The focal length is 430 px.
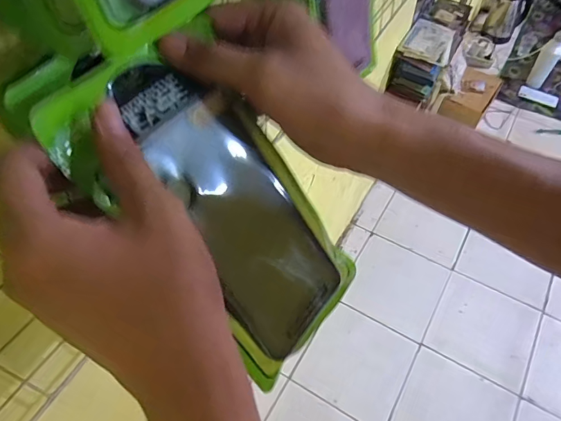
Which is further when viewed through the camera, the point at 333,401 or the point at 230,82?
the point at 333,401

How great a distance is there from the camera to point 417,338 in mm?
1302

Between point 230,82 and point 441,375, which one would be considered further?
point 441,375

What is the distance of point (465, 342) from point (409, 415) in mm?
277

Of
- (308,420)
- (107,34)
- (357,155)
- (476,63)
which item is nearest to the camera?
(107,34)

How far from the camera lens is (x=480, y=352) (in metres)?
1.27

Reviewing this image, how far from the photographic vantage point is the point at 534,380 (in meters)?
1.25

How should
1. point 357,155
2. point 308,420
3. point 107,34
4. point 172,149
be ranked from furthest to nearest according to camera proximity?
point 308,420 → point 357,155 → point 172,149 → point 107,34

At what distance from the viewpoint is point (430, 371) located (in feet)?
4.11

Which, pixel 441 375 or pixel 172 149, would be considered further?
pixel 441 375

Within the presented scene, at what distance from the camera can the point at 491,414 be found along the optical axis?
1.19 meters

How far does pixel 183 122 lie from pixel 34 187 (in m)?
0.08

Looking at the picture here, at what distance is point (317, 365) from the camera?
1247 mm

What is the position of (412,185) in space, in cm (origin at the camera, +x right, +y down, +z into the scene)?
(8.3, -1.6, 26.8)

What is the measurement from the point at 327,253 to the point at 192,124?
12.9cm

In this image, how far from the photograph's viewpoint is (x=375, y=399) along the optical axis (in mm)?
1211

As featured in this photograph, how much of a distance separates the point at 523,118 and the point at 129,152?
1991 mm

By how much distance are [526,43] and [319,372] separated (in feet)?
6.00

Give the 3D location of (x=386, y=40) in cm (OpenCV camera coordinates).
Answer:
(26.8, -42.9, 108.1)

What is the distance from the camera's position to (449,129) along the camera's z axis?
0.24m

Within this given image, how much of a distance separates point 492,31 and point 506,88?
39.4cm

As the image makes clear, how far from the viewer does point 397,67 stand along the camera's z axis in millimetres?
1090

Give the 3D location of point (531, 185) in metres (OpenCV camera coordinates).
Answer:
(0.146, -0.015, 0.248)
